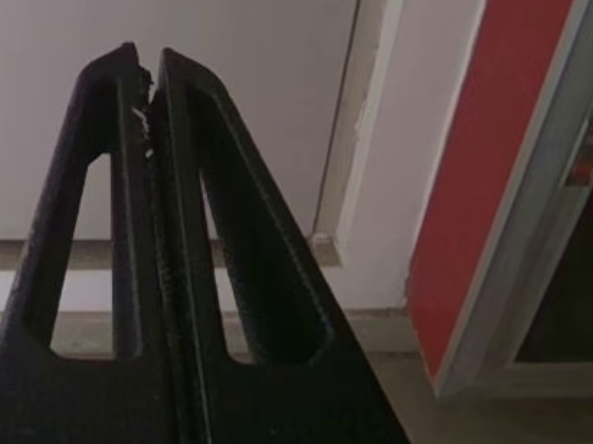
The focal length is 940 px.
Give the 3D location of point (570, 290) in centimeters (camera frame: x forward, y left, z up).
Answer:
(114.0, -28.9, -7.0)

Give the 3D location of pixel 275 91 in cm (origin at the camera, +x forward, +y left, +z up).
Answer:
(114.5, 2.6, 15.9)

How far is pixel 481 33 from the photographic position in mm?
1053

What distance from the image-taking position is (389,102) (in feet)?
3.710

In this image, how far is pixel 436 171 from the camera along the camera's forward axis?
1205mm

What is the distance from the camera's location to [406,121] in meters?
1.153

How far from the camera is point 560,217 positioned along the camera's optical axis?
3.392 ft

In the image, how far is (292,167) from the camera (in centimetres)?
124.2

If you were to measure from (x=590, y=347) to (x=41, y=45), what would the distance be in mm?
734

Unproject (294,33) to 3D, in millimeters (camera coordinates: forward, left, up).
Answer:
(1086, 3, 217)

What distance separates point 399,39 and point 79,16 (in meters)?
0.352

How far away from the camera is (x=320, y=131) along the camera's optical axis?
1.204m

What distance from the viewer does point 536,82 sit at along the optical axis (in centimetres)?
94.1

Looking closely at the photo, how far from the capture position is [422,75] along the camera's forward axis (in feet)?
3.619
